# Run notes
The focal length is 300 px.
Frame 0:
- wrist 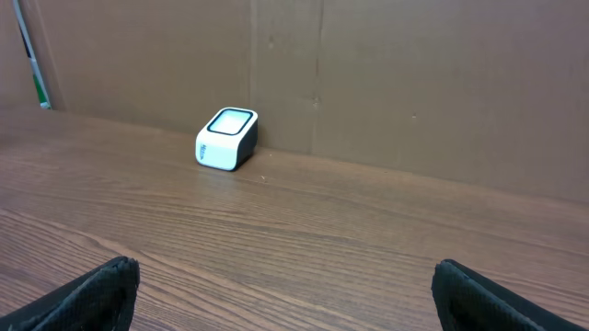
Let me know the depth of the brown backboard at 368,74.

It's 21.8in away.

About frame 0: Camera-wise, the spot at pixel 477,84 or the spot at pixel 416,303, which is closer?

The spot at pixel 416,303 is in front.

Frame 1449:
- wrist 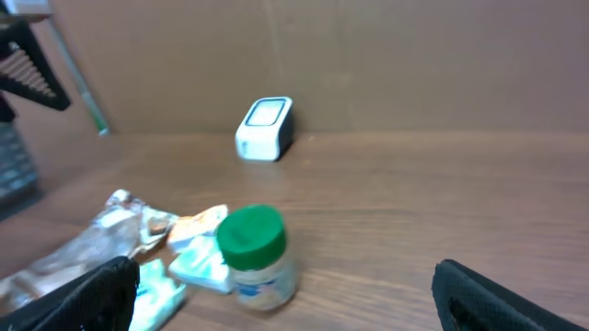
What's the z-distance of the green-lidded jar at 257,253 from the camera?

It's 9.9in away.

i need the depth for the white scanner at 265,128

The camera is 22.0in from the white scanner at 265,128.

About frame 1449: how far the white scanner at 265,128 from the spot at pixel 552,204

Roughly 16.9in.

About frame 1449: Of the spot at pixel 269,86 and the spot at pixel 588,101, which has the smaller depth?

The spot at pixel 588,101 is the nearer one.

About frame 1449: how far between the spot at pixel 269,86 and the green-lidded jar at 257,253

They're about 18.8in apart.

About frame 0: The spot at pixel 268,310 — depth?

Maybe 11.5in.

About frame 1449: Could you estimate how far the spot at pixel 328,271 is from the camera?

Roughly 12.6in from the viewpoint.

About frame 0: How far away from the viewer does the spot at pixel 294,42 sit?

Estimated at 22.6in.

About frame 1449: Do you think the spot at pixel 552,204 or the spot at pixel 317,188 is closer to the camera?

It looks like the spot at pixel 552,204 is nearer.

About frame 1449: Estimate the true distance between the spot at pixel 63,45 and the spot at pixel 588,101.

48.8in

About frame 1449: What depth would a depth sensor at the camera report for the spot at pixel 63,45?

Somewhere near 34.7in.

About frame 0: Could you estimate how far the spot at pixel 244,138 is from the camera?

22.0in or so.

